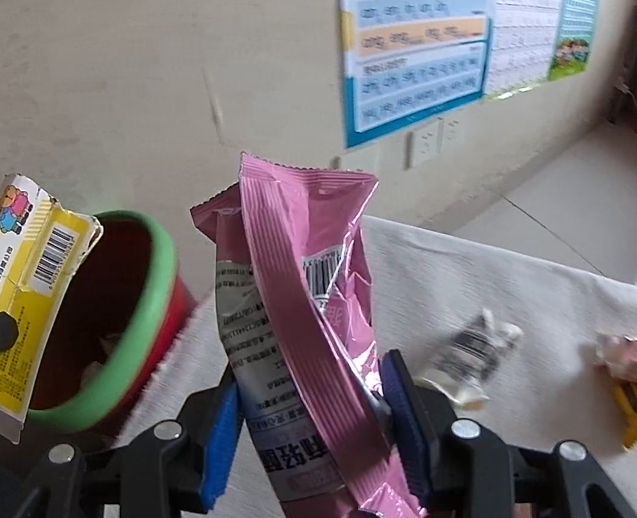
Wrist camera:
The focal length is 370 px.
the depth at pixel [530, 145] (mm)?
1036 mm

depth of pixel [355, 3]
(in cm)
41.7 cm

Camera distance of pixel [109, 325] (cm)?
45.5 cm

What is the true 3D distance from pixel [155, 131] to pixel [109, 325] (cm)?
27.1 cm

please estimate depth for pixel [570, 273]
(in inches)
12.6 in

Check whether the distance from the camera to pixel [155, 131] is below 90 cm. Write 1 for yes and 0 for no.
1

